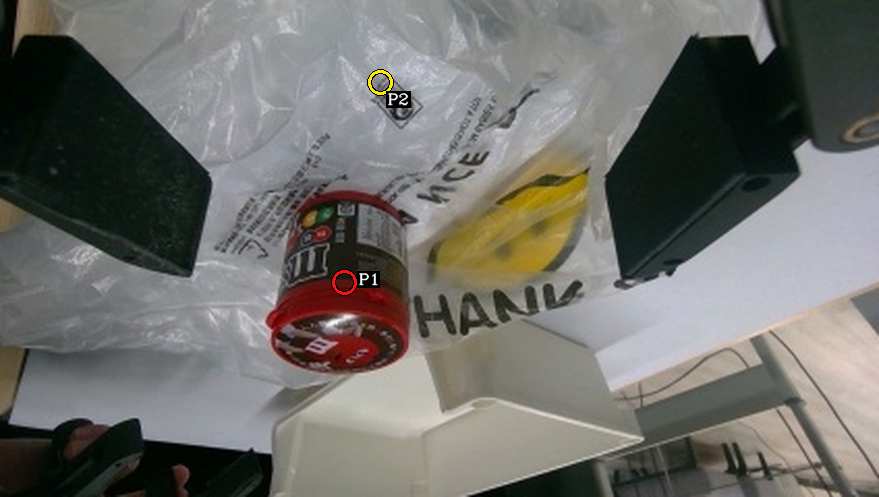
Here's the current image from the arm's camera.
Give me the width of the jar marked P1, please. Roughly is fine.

59 millimetres

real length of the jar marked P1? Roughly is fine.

91 millimetres

